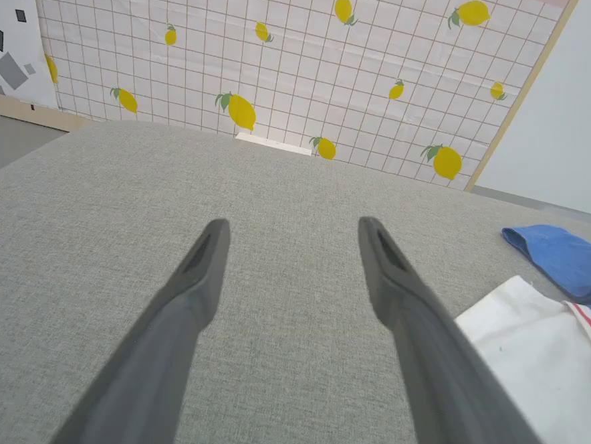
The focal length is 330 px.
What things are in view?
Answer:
A grey textured surface, a lemon-print backdrop, a blue cloth, a white cloth and two gripper fingers are in view.
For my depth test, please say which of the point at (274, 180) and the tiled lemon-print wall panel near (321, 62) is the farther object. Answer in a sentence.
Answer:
Measured from the camera, the farther of the point at (274, 180) and the tiled lemon-print wall panel near (321, 62) is the tiled lemon-print wall panel near (321, 62).
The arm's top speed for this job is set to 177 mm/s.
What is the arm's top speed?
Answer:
177 mm/s
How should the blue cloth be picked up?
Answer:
Pinch a raised fold gently
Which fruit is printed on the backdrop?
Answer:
Lemon
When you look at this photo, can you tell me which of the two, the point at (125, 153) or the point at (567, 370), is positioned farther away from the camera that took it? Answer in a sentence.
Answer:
Of the point at (125, 153) and the point at (567, 370), the one sitting further away is the point at (125, 153).
